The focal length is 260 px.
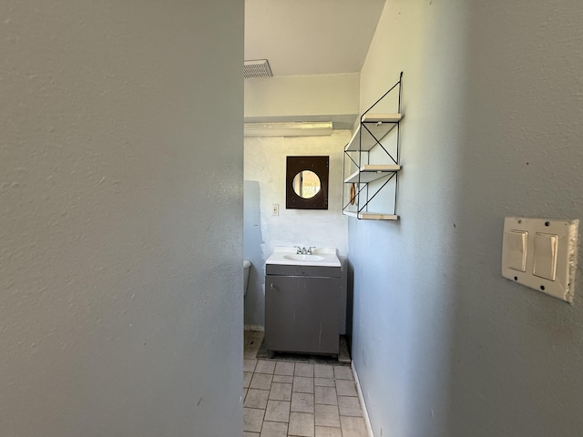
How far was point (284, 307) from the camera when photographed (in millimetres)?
2121

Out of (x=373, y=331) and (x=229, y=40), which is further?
(x=373, y=331)

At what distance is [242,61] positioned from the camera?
93 centimetres

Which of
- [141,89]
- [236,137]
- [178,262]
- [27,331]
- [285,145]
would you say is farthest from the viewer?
[285,145]

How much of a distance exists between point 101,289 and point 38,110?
25cm

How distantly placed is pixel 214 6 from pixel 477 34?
668 millimetres

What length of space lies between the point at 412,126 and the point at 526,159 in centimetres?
55

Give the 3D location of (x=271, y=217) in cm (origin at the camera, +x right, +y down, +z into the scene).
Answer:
(-21, -1, 256)

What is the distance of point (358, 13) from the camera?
1382mm

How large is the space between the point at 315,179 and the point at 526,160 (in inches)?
81.2

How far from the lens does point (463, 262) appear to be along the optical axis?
63cm

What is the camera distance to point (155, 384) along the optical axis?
507mm

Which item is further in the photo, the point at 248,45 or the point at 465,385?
the point at 248,45

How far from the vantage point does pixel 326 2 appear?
132cm

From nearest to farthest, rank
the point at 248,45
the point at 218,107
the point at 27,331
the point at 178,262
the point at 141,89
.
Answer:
the point at 27,331 < the point at 141,89 < the point at 178,262 < the point at 218,107 < the point at 248,45

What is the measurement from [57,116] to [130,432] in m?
0.52

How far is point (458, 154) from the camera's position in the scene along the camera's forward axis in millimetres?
655

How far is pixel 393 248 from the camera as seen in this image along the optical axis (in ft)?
3.73

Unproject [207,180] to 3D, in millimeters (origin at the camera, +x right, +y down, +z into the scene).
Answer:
(-232, -104, 705)

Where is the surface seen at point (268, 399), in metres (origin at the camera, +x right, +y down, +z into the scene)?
(-0.16, 1.22, 1.72)

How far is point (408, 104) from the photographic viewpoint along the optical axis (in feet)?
3.22

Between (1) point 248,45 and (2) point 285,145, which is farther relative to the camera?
(2) point 285,145

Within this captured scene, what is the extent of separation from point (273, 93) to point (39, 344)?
2120 millimetres
